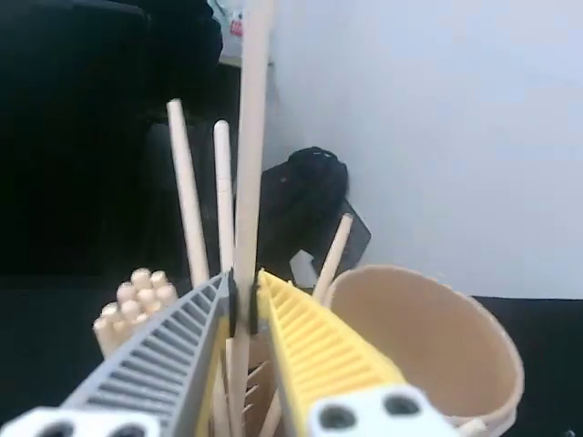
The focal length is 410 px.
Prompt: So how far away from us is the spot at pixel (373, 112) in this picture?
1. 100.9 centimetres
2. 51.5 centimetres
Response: 1

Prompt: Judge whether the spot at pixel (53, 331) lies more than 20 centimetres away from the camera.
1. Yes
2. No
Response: 1

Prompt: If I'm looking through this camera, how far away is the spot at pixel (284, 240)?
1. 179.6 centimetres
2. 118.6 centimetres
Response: 2

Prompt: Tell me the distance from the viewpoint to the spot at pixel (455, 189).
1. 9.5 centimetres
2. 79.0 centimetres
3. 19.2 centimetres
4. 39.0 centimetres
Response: 2

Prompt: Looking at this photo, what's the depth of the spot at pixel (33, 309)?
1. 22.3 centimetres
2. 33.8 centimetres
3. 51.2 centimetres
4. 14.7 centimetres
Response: 2

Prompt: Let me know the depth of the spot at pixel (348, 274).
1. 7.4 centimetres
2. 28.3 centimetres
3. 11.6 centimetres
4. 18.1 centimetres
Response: 4

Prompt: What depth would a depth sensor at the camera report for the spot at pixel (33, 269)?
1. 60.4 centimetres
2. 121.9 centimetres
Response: 1

